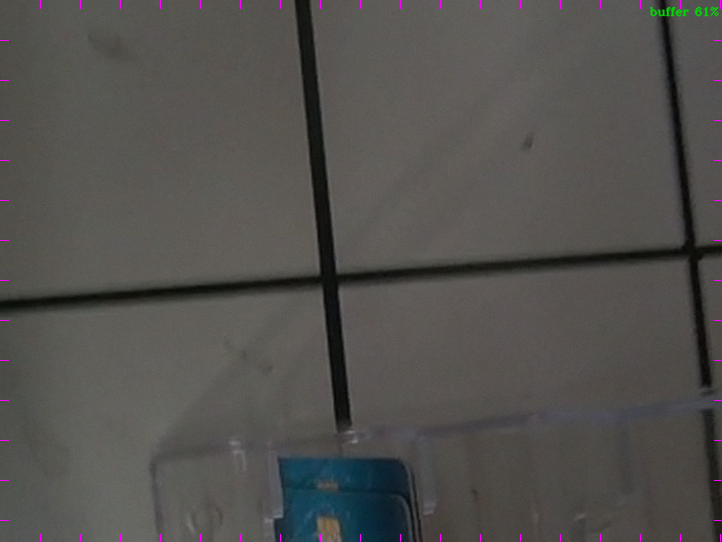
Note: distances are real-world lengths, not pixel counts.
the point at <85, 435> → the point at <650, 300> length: 14.8cm
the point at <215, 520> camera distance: 19.1cm
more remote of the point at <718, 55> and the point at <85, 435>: the point at <718, 55>
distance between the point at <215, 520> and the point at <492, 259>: 9.6cm
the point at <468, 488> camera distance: 19.9cm
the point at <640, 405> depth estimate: 20.6cm
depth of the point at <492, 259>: 20.9cm
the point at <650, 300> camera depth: 21.1cm
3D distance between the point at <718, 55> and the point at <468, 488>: 14.0cm
